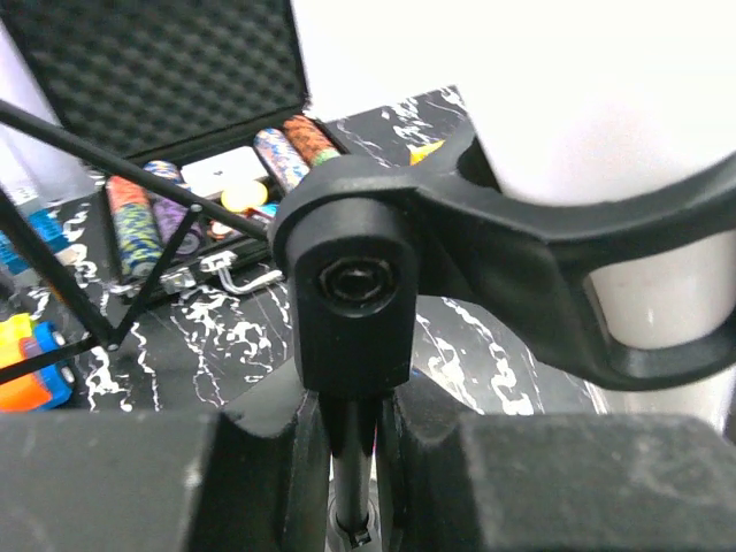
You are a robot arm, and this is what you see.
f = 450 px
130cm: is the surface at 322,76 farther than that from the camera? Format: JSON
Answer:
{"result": false}
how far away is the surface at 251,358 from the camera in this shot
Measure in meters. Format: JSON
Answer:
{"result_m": 0.407}
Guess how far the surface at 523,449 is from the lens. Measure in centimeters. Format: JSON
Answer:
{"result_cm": 3.2}
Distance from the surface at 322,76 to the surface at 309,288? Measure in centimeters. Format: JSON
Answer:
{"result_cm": 63.7}
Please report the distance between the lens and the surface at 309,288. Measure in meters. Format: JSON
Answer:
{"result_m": 0.071}
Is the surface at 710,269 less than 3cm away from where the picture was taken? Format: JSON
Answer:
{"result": false}
